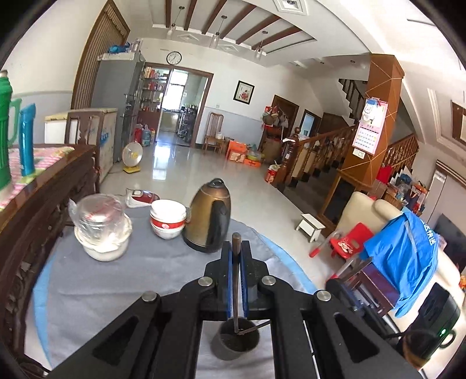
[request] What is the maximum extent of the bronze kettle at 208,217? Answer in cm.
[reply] It's 24.8 cm long.
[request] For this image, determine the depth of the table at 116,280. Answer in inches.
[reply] 14.5 in.
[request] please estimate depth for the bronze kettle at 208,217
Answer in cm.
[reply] Depth: 52.8 cm.
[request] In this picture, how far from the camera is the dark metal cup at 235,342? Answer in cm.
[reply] 27.0 cm.
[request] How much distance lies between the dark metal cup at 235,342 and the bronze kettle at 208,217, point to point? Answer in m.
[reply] Roughly 0.353 m in a straight line.
